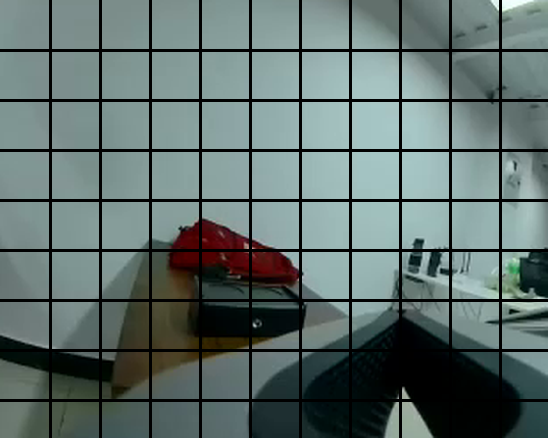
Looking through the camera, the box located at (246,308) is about 0.59 m away.
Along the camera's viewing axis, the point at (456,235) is 2.00 m out.
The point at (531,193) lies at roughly 2.28 m from the camera.
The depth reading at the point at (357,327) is 0.10 m.
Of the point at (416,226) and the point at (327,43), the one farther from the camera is the point at (416,226).
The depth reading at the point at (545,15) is 0.88 m.
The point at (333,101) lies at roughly 1.44 m from the camera.
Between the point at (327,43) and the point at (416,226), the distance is 1.42 m.
